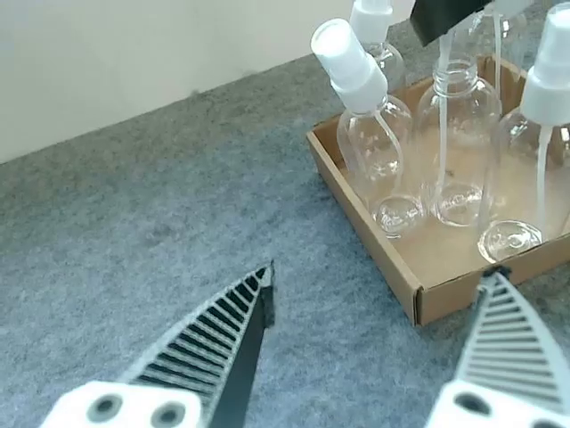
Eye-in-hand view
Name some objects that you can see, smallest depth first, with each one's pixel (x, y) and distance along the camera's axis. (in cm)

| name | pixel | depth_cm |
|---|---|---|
| clear plastic spray bottle | [375, 127] | 21.2 |
| clear plastic spray bottle | [370, 20] | 21.7 |
| brown cardboard box | [436, 275] | 23.9 |

